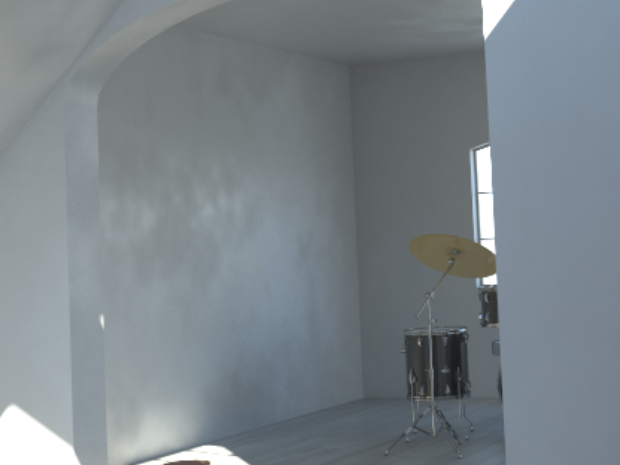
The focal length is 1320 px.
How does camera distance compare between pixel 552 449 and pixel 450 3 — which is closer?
pixel 552 449

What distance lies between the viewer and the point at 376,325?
1169 centimetres

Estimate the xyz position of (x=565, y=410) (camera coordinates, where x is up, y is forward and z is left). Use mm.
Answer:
(-573, 4215, -818)

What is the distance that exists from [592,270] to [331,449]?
4920 mm

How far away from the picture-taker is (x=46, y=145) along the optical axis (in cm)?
682

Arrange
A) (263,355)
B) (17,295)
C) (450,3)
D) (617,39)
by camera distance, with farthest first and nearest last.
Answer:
(263,355) > (450,3) > (17,295) > (617,39)

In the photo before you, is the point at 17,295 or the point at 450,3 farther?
the point at 450,3

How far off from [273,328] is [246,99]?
179cm

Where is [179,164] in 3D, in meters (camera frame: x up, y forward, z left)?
(0.48, 9.44, 0.90)

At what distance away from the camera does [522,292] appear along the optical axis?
428cm

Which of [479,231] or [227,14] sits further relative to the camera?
[479,231]

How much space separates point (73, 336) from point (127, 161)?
2348 mm

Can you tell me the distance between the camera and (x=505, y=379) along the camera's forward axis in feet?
14.2

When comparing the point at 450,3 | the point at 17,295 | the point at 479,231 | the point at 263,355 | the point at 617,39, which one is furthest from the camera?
the point at 479,231

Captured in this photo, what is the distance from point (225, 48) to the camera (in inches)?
395

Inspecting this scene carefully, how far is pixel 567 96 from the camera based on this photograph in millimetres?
4198

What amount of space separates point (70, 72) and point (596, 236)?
343 centimetres

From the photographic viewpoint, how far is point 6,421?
273 inches

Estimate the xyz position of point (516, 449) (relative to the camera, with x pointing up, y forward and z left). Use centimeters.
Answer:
(-71, 430, -67)

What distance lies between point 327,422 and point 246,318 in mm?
1013

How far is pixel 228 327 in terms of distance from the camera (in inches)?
390

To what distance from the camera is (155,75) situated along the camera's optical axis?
30.3 ft

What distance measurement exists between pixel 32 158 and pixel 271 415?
161 inches
